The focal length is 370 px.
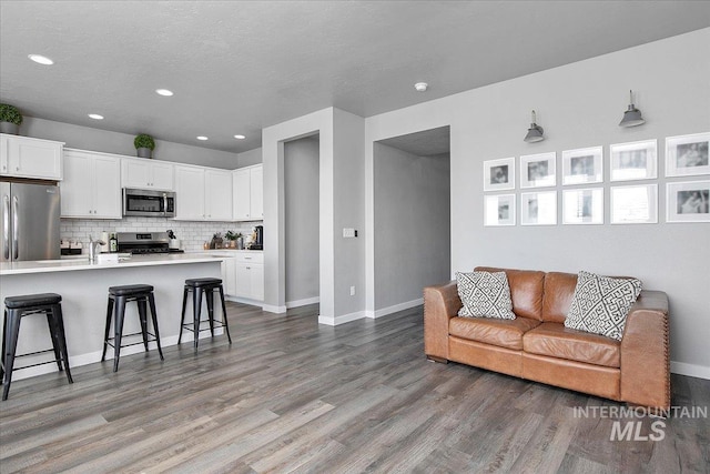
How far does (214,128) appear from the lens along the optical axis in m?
5.84

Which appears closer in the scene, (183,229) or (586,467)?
(586,467)

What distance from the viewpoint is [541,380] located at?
2850 millimetres

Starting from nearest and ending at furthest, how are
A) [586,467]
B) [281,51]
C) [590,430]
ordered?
[586,467] → [590,430] → [281,51]

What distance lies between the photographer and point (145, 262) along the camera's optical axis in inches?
145

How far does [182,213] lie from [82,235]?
4.83ft

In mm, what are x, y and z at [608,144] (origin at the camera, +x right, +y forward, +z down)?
(2321, 3428, -843)

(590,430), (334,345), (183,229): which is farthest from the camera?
(183,229)

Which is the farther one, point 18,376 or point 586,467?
point 18,376

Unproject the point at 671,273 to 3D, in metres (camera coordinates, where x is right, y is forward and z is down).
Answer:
(2.67, 3.15, 0.31)

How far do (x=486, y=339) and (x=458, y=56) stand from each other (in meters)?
2.55

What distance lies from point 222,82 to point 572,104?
358cm

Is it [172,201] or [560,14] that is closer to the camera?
[560,14]

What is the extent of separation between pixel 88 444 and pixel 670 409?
367cm

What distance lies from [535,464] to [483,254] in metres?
2.51

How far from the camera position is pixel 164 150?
6.63m

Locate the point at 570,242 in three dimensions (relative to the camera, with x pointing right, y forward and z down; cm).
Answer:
(209, 363, 5)

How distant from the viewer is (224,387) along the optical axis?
2920 mm

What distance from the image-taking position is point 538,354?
113 inches

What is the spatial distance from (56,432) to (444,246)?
18.7 feet

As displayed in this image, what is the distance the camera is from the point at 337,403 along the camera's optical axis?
2.64m

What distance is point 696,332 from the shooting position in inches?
121

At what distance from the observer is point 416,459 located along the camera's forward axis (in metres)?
2.00
